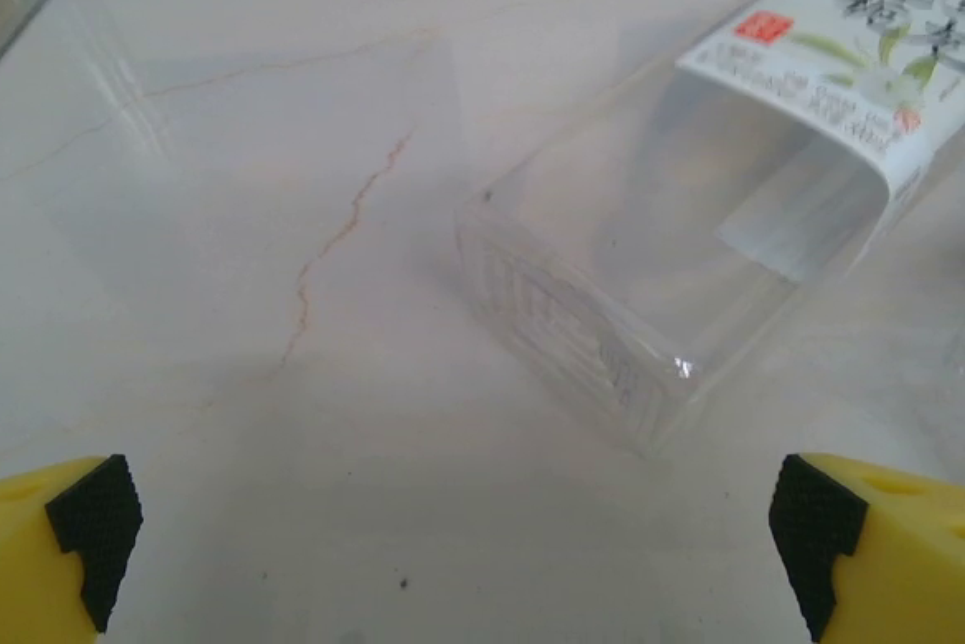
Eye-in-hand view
From the hand's current position, the square bottle at pixel (x=703, y=248) is to the right.
